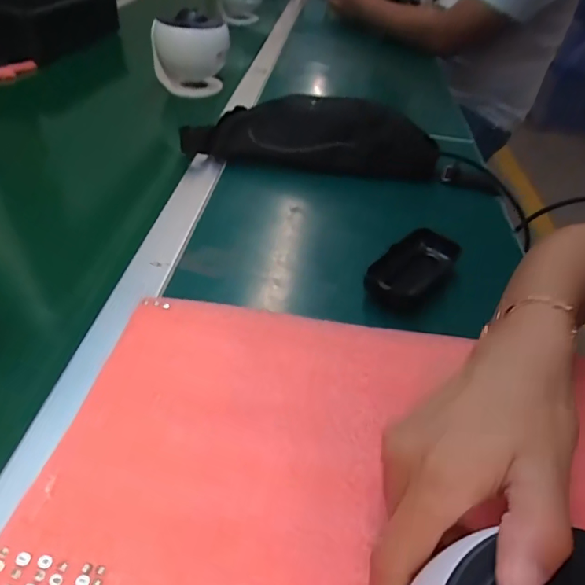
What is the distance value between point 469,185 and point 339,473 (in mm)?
439

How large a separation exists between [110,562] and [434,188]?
51.7cm

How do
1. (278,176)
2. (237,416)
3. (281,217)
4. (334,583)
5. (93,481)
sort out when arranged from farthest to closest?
(278,176) → (281,217) → (237,416) → (93,481) → (334,583)

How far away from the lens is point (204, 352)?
0.346m

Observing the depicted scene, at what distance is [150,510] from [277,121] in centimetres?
49.4

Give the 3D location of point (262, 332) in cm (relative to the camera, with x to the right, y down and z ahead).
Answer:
(-2.4, 3.2, 36.7)

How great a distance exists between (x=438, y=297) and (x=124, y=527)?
0.291 m

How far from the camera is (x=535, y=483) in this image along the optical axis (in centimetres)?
16.8

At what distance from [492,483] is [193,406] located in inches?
7.67

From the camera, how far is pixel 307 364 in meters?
0.346

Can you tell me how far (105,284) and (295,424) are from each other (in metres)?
0.961

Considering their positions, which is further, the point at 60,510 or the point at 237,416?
the point at 237,416

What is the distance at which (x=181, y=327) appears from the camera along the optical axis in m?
0.363

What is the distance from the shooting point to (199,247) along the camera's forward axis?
0.459m

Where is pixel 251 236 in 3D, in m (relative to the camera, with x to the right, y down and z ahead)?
(-0.043, -0.058, 0.487)

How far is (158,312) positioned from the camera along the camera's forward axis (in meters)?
0.377

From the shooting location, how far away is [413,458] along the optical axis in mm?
195

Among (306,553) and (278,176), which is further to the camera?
(278,176)

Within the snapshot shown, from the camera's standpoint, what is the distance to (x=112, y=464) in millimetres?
277

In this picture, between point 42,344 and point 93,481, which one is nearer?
point 93,481

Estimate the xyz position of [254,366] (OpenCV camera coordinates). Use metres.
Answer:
(-0.028, 0.054, 0.343)

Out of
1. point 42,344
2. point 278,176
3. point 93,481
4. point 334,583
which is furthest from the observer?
point 42,344

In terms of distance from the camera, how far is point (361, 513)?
0.881ft
